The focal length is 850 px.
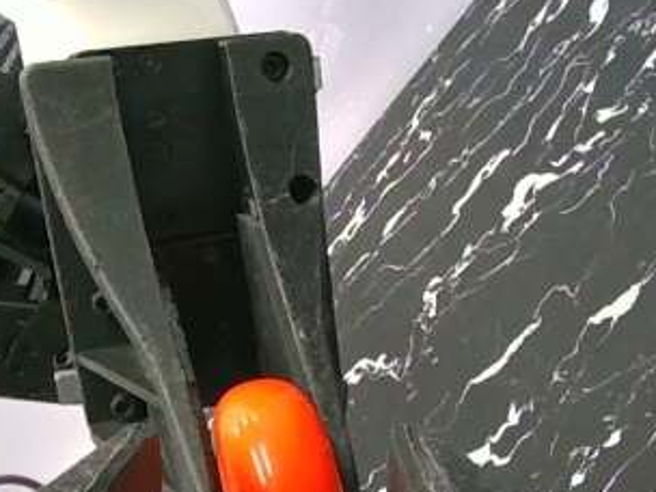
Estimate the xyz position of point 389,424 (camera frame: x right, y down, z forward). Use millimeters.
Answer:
(35, 101, 475)

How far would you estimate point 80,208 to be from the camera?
0.654 feet

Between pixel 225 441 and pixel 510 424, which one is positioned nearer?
pixel 225 441

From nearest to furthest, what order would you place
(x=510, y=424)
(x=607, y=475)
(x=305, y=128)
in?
1. (x=305, y=128)
2. (x=607, y=475)
3. (x=510, y=424)

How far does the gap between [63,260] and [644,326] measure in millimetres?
257

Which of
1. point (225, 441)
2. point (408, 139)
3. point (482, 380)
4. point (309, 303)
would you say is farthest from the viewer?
point (408, 139)

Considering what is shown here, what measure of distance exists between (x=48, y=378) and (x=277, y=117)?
0.180 metres

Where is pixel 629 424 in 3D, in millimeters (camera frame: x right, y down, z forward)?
(124, 73, 344)

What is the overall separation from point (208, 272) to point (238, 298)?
0.011 metres

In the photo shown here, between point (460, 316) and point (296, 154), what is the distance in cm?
28.6

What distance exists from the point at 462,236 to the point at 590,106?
10.4 centimetres

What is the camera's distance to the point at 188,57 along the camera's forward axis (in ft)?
0.726

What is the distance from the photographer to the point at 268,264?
20.1 centimetres

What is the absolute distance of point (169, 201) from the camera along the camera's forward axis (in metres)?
0.224

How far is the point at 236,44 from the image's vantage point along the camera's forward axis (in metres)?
0.216

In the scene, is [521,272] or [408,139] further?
[408,139]

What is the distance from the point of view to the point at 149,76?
0.719ft

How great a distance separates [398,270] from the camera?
56.7cm

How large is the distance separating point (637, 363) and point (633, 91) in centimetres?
17.7

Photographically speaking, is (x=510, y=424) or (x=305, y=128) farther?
(x=510, y=424)

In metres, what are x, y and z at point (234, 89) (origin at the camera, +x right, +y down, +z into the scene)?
(-0.023, -0.038, 0.214)

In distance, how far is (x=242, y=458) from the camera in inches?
6.07

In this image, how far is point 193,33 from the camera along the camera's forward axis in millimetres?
233
